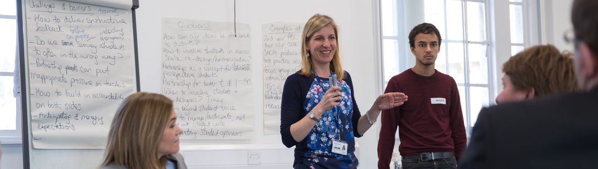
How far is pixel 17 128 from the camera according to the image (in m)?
3.46

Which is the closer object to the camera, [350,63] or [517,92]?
[517,92]

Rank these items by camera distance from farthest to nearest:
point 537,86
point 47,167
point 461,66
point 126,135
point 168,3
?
point 461,66
point 168,3
point 47,167
point 126,135
point 537,86

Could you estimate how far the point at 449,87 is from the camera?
317 centimetres

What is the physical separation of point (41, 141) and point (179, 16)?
1.16m

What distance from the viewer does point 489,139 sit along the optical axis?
85 centimetres

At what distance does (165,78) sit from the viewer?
382 cm

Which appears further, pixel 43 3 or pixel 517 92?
pixel 43 3

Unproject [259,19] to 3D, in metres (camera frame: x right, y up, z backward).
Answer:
(-0.27, 0.44, -4.09)

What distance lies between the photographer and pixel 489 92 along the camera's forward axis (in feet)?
16.0

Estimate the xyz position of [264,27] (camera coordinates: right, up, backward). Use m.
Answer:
(-0.23, 0.39, -4.09)

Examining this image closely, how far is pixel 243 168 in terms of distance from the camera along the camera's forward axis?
3.90 meters

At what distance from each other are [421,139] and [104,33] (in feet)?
6.30

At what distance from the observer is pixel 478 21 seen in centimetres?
493

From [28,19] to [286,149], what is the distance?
174cm

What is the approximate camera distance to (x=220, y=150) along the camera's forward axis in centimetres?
384

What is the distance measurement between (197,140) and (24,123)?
40.9 inches

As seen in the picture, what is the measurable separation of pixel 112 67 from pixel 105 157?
1558 millimetres

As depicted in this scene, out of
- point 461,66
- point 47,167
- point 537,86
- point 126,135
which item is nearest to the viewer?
point 537,86

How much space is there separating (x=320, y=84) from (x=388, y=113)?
65 cm

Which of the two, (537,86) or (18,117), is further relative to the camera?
(18,117)

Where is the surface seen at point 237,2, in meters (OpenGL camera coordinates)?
(-0.41, 0.55, -4.02)

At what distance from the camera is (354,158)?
101 inches
